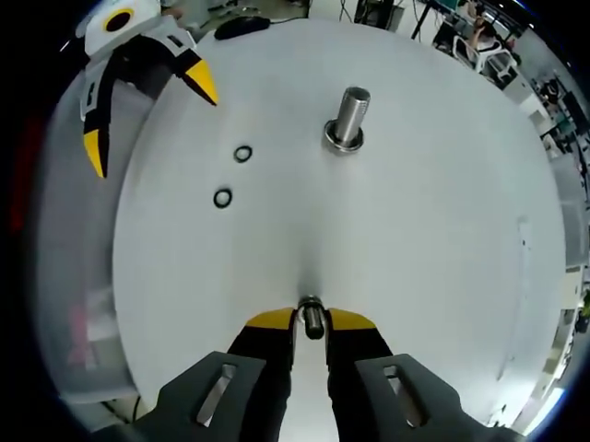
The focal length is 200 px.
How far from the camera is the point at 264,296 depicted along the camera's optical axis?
0.484ft

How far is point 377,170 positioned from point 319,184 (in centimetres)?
5.9

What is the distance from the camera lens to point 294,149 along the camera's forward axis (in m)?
0.173

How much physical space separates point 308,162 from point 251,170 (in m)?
0.052

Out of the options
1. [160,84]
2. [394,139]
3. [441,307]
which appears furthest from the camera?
[160,84]

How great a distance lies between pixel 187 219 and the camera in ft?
0.523

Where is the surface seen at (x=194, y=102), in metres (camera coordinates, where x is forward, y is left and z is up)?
(0.189, 0.136, 0.158)

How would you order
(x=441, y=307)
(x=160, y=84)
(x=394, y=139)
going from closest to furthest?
(x=441, y=307) < (x=394, y=139) < (x=160, y=84)

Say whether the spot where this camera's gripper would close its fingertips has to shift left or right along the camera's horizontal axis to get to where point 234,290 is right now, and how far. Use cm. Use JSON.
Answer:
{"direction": "left", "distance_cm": 5.8}

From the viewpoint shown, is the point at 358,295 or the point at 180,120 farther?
the point at 180,120

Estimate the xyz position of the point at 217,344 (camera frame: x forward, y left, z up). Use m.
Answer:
(0.138, 0.074, -0.106)

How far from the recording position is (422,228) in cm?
16.0

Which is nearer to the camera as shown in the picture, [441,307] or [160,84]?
[441,307]

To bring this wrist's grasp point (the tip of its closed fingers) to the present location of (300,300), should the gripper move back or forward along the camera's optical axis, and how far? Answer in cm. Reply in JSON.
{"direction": "forward", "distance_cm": 2.2}

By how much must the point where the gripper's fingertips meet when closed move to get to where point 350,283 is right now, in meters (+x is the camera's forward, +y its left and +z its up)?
(0.025, -0.036, 0.015)

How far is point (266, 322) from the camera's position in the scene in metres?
0.083

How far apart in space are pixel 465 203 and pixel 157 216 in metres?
0.335

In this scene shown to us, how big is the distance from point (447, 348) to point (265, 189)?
9.96 inches

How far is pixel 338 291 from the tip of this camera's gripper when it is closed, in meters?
0.036

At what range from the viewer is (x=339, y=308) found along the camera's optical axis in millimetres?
146

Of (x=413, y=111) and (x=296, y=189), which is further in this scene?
(x=413, y=111)

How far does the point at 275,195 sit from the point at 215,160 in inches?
2.86

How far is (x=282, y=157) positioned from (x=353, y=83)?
0.146 m

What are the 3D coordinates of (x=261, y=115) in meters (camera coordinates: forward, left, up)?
(0.181, 0.042, 0.116)

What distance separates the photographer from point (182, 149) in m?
0.174

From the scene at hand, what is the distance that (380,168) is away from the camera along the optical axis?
171 mm

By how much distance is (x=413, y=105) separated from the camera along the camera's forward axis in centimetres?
19.2
